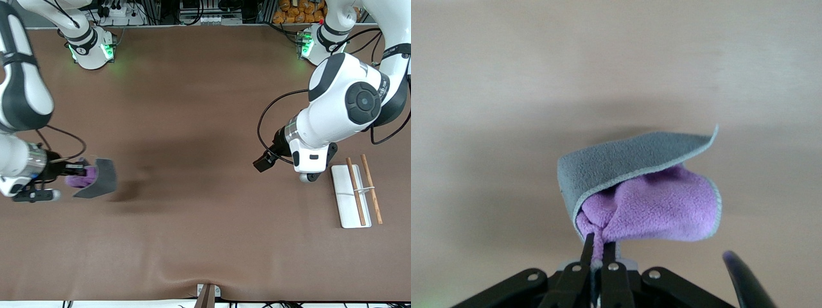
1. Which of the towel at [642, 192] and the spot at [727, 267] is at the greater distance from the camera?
The more distant is the towel at [642, 192].
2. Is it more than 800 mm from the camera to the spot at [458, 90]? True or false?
False
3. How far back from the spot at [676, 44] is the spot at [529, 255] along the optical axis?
Roughly 153 mm farther from the camera.
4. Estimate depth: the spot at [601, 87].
The depth is 386 mm.
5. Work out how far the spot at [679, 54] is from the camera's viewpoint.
Somewhere near 349 mm.
